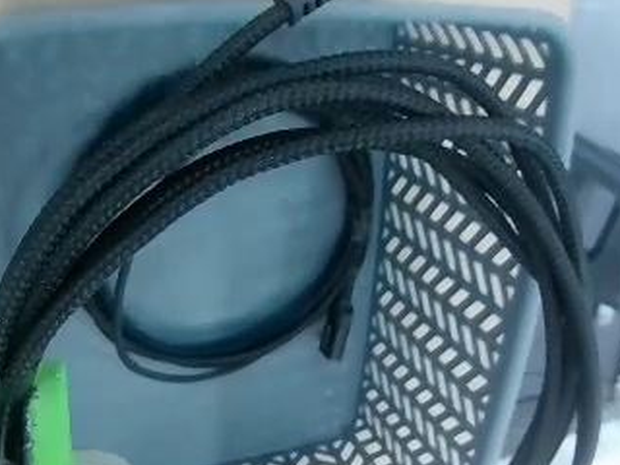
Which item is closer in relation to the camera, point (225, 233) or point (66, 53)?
point (66, 53)

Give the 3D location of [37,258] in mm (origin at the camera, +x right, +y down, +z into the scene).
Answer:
(-48, 5, 117)

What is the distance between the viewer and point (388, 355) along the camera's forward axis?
1.331 ft

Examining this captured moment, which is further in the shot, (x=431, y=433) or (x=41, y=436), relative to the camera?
(x=431, y=433)

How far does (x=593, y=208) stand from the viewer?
141.6 cm

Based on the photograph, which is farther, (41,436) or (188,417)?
(188,417)

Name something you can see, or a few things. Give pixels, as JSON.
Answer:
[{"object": "braided cable", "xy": [245, 123]}]

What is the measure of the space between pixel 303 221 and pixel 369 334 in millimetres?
92

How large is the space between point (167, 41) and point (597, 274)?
4.112ft

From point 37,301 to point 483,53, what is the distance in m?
0.230

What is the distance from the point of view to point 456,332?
0.340 metres

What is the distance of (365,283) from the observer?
0.408 meters

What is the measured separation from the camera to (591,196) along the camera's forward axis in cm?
141.1

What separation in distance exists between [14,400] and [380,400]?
0.321 metres

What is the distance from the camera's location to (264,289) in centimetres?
38.3

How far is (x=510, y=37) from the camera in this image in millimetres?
272

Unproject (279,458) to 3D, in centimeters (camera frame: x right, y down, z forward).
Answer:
(-1.7, 14.4, 43.5)

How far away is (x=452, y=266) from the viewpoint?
33.7 cm
